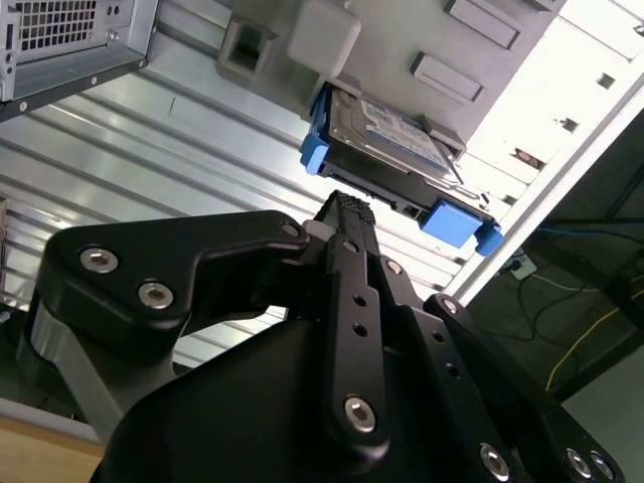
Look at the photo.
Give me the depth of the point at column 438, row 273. Measured from the camera, the point at column 438, row 273 is 16.9in away.
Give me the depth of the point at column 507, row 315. Measured from the camera, the point at column 507, row 315 is 59.0in away.
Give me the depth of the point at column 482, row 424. Measured from the camera, the point at column 482, row 424 is 2.9in away.
